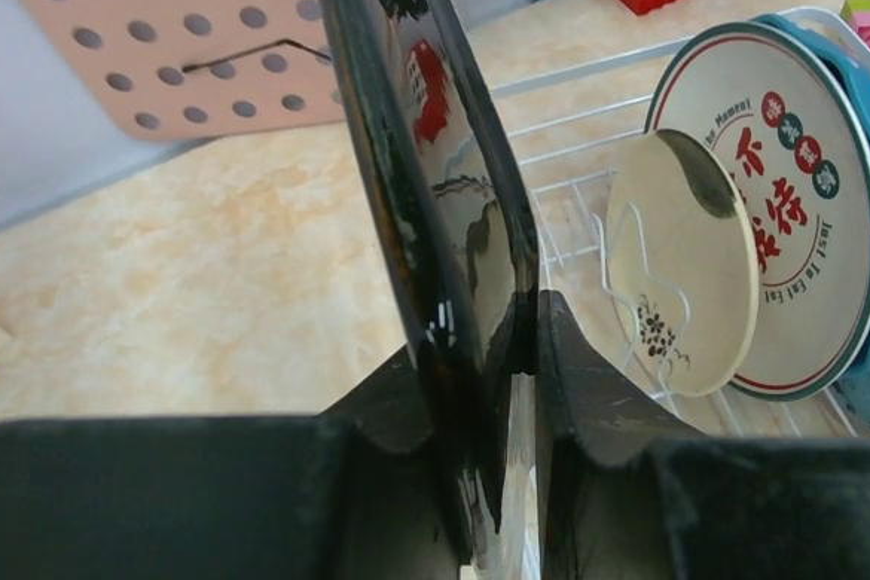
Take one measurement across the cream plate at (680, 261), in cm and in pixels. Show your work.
True size ≈ 14.8 cm
Opposite edges: (652, 131), (707, 393)
Apparent size = √((707 - 652)² + (393 - 131)²) = 268 px
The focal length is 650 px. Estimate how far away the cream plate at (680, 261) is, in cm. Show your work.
Distance = focal length × true size / apparent size = 650 × 14.8 / 268 = 35.9 cm
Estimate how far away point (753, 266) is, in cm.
29.6
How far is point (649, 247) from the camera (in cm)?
39.1
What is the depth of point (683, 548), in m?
0.033
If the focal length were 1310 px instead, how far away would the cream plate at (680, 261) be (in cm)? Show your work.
Distance = focal length × true size / apparent size = 1310 × 14.8 / 268 = 72.3 cm
